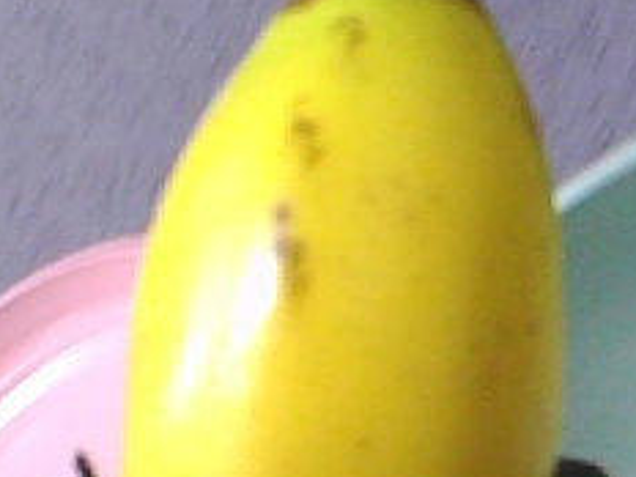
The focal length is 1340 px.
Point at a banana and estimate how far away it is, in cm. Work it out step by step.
Location: (349, 316)
Edges: (131, 403), (554, 442)
Apparent span = √((554 - 131)² + (442 - 403)²) = 425 px
Real span ≈ 3.0 cm
Distance = focal length × real span / apparent span = 1340 × 3.0 / 425 = 9.5 cm
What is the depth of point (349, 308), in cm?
8.8
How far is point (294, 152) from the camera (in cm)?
9.2
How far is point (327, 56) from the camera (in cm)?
9.6
